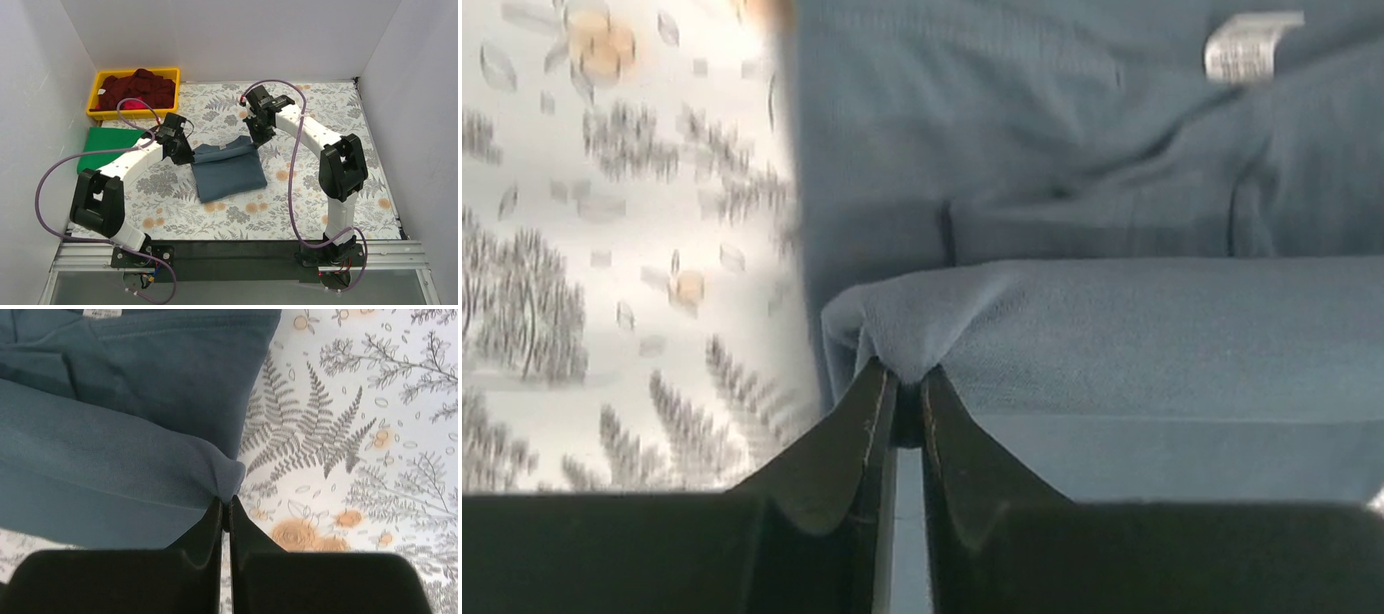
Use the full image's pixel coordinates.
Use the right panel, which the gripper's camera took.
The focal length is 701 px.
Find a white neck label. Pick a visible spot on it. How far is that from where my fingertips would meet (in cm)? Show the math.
Where the fingertips would meet: at (904, 375), depth ≈ 14.9 cm
White neck label: at (1251, 41), depth ≈ 21.3 cm
Forward = object depth − fingertip depth = 21.3 − 14.9 = 6.4 cm
Right of the fingertips ≈ 10.6 cm
Down from the fingertips ≈ -9.5 cm
Straight-line distance = √(forward² + right² + down²) = √(6.4² + 10.6² + (-9.5)²) = 15.6 cm
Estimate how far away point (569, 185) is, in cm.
17.2
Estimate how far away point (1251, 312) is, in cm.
17.6
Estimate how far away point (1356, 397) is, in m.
0.19
